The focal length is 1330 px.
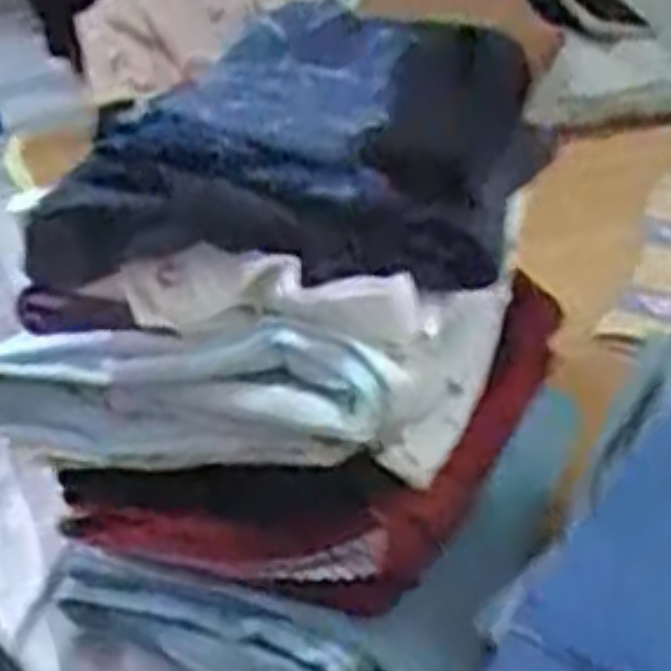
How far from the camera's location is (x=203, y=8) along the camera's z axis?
1.27 meters

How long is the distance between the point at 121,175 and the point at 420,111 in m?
0.23

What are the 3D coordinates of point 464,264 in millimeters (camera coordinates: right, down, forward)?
(57, -30, 588)

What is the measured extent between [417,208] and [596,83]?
2.075 ft

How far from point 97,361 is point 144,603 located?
12.9 centimetres

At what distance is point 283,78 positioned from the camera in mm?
702

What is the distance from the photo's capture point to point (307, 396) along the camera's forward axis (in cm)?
57.2

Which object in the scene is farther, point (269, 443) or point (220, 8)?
point (220, 8)

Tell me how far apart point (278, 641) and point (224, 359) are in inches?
5.58

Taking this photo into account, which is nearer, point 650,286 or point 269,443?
point 269,443

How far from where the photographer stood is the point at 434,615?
0.60m

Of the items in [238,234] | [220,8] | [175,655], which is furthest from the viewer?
[220,8]

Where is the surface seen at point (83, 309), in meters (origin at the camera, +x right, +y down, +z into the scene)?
(-0.108, -0.010, 0.596)

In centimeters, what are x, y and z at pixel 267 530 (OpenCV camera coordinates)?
(-3.2, 9.0, 61.5)

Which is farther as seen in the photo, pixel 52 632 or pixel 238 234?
pixel 52 632

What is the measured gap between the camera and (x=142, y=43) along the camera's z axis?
1266mm

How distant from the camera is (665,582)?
600mm

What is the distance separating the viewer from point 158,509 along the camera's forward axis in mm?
635

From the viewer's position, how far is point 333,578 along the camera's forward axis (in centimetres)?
60.8

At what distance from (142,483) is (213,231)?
138mm

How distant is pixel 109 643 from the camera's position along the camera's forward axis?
26.14 inches

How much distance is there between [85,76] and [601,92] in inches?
18.71

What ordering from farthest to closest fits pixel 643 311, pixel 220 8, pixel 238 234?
pixel 220 8 > pixel 643 311 > pixel 238 234
